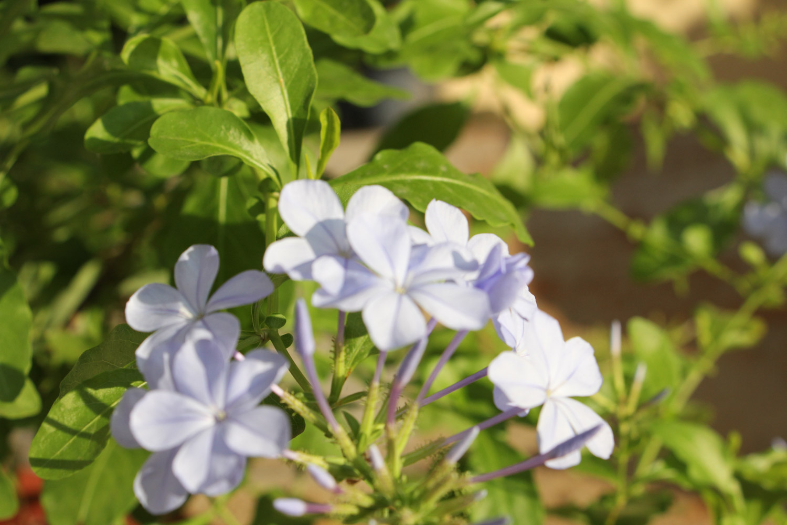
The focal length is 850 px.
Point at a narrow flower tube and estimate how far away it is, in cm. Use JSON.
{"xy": [542, 458], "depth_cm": 18.4}
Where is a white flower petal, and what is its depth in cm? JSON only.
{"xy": [168, 419], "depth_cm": 16.9}
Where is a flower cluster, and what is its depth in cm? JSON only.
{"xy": [198, 387], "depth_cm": 17.1}
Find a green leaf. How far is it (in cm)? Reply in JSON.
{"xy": [431, 184], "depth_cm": 22.8}
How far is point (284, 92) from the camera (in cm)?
22.7
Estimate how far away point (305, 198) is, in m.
0.186
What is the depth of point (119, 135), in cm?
23.8
